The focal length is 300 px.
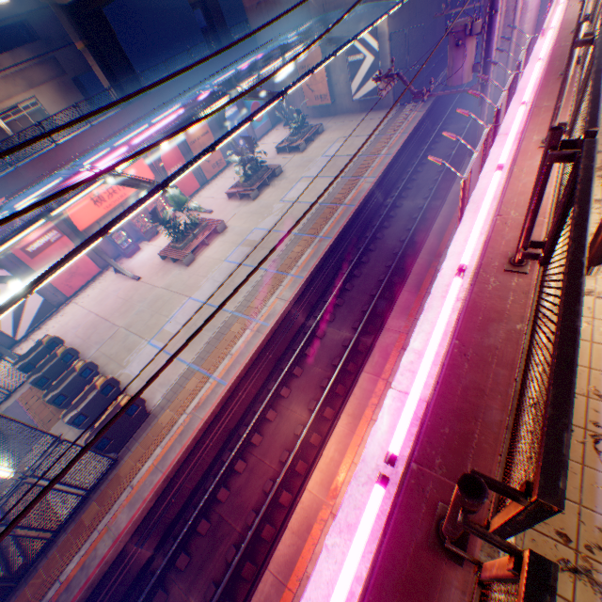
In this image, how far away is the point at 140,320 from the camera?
1617 cm

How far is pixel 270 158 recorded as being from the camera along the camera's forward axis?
2605cm

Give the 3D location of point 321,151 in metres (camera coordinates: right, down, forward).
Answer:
(1.60, -11.79, 23.81)

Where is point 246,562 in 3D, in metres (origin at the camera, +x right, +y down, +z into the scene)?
(-1.58, 7.63, 8.80)

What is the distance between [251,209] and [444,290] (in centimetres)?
1870

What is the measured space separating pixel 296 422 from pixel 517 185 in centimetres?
1000

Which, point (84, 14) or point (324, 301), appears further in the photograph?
point (84, 14)

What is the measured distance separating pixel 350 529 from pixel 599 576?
184 cm

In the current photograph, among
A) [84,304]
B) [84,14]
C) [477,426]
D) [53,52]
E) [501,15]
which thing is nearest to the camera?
[477,426]

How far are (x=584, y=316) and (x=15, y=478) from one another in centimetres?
1329

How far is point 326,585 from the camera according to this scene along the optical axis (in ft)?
8.10

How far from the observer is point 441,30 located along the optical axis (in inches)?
1221

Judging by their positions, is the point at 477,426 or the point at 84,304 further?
the point at 84,304

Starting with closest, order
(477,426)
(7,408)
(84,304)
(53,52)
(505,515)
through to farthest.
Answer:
(505,515) → (477,426) → (7,408) → (84,304) → (53,52)

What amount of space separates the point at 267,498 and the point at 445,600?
9.27 metres

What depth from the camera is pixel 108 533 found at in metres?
9.41

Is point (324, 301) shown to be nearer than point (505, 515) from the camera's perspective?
No

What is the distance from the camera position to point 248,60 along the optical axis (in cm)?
1883

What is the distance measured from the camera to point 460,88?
26.9 metres

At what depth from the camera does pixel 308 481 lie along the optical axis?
31.6 feet

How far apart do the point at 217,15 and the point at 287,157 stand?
880 inches

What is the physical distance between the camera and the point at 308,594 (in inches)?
97.2

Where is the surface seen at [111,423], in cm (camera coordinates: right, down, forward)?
(-135, 88, 215)
